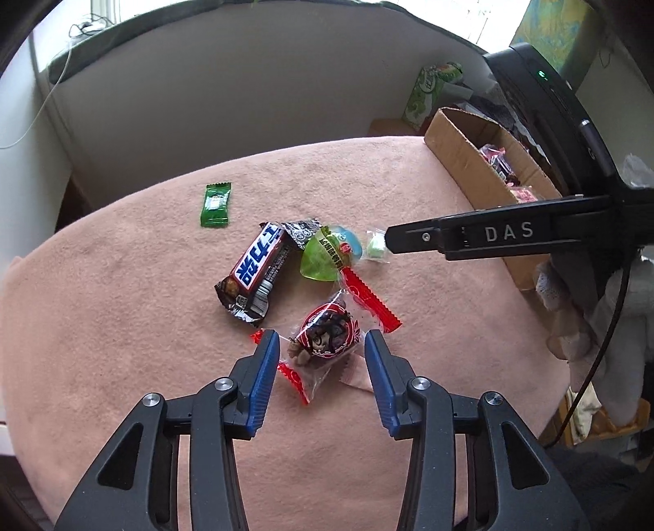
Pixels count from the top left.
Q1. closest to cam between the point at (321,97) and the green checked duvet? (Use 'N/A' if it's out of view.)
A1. N/A

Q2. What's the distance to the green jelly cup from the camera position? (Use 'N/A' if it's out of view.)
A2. 181 mm

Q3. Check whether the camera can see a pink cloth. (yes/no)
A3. yes

